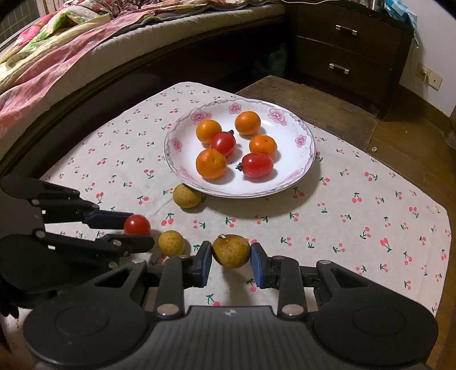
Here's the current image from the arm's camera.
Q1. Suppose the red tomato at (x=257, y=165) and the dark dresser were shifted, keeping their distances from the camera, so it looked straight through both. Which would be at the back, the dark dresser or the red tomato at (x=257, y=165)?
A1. the dark dresser

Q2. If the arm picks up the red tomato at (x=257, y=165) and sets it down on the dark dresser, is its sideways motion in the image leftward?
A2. no

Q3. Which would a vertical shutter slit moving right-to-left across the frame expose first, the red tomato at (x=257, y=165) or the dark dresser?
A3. the dark dresser

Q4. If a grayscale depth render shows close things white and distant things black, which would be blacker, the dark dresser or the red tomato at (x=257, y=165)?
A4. the dark dresser

